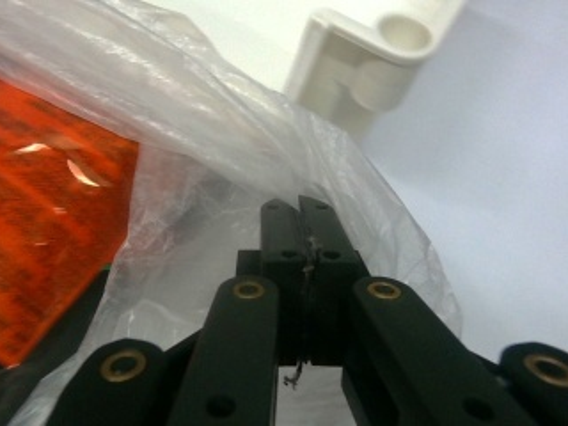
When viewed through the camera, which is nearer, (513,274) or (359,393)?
(359,393)

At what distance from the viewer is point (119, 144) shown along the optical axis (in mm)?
114

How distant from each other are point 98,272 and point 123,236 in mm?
15

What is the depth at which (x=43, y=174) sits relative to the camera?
10.7cm

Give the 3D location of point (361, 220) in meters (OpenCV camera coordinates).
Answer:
(0.027, 0.003, 0.140)

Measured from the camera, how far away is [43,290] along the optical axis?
0.329 feet

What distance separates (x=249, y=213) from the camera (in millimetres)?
163

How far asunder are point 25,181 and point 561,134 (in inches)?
10.01

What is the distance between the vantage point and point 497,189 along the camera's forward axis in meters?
0.198

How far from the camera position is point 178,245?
0.153 metres

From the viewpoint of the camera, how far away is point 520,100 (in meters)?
0.227

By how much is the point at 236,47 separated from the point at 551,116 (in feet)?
0.586

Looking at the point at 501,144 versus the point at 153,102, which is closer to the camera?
the point at 153,102

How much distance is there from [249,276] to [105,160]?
6.9 centimetres

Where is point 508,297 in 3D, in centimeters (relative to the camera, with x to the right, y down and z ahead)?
(9.7, 3.6, 17.4)

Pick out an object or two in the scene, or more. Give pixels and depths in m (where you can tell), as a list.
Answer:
- film [173,98]
- tray [377,54]: 0.114 m

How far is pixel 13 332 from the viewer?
9.5 centimetres
